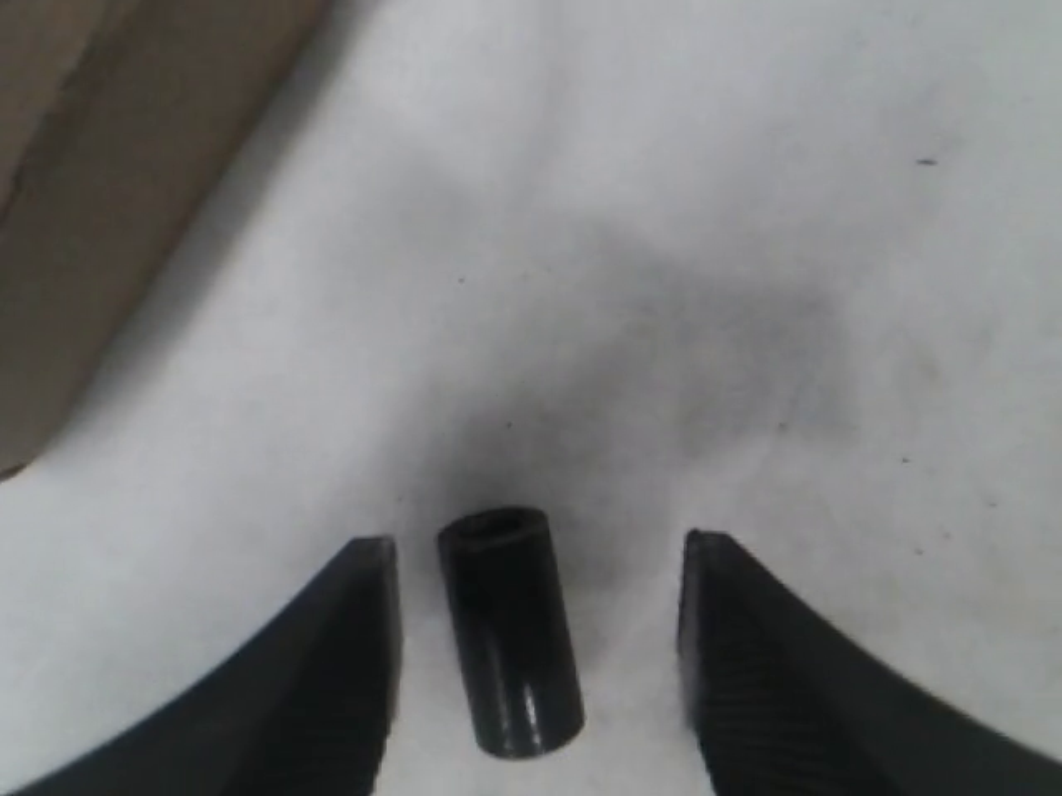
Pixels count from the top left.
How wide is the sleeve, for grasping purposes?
1.7 cm
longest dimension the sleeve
3.6 cm
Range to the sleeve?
11.9 cm
